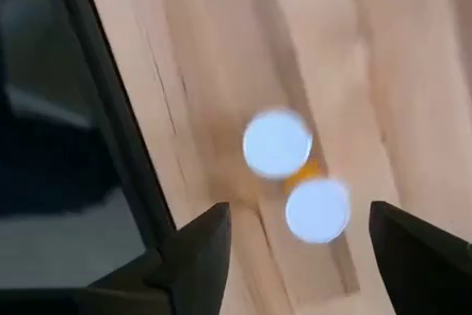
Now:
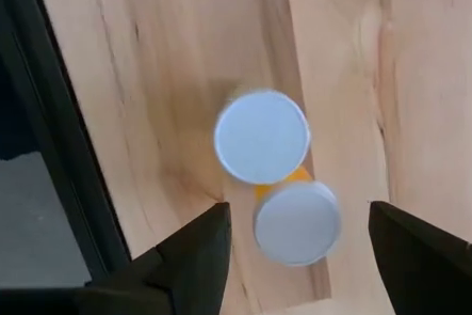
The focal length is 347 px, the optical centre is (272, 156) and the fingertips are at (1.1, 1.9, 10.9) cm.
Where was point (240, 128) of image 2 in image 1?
[260, 137]
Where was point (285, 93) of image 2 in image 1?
[294, 111]
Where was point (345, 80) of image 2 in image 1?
[346, 102]
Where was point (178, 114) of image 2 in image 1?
[218, 143]
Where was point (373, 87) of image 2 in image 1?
[370, 105]
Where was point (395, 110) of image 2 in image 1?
[392, 123]
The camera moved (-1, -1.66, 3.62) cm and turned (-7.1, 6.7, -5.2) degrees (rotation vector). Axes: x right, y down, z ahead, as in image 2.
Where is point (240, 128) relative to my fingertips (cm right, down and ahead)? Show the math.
In image 1: (260, 137)
Lens distortion: small
Without the rotation = (260, 137) rotated by (7.1, -6.7, 5.2) degrees = (222, 90)
Parallax in y = 90 - 128 = -38 px
Pixels from centre = 90 - 156 = -66 px
Depth = (focal length * move down - pixels from centre * move ahead) / parallax = (347 * (-1.66) - (-66) * 3.62) / (-38) = (-576.02 - (-238.92)) / (-38) = -337.1 / (-38) = 8.9 cm
Right of the camera = (x - centre x) * depth / focal length = (240 - 272) * 8.9 / 347 = -0.8 cm
Down from the camera = (y - centre y) * depth / focal length = (128 - 156) * 8.9 / 347 = -0.7 cm
From the fingertips = (right, down, depth) - fingertips = (-0.8, -0.7, 8.9) - (1.1, 1.9, 10.9) = (-1.9, -2.6, -2.0) cm
Would closing now pinch that exact spot? no
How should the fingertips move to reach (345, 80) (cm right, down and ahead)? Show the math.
In image 1: (346, 102)
Lens distortion: small
Without the rotation = (346, 102) rotated by (7.1, -6.7, 5.2) degrees = (312, 64)
Parallax in x = 312 - 345 = -33 px
Pixels from centre = 312 - 272 = 40 px
Depth = (focal length * move right - pixels from centre * move ahead) / parallax = (347 * (-1) - 40 * 3.62) / (-33) = (-347 - 144.8) / (-33) = -491.8 / (-33) = 14.9 cm
Right of the camera = (x - centre x) * depth / focal length = (345 - 272) * 14.9 / 347 = 3.1 cm
Down from the camera = (y - centre y) * depth / focal length = (80 - 156) * 14.9 / 347 = -3.3 cm
From the fingertips = (right, down, depth) - fingertips = (3.1, -3.3, 14.9) - (1.1, 1.9, 10.9) = (2.0, -5.2, 4.0) cm
Would closing now pinch that exact spot? no
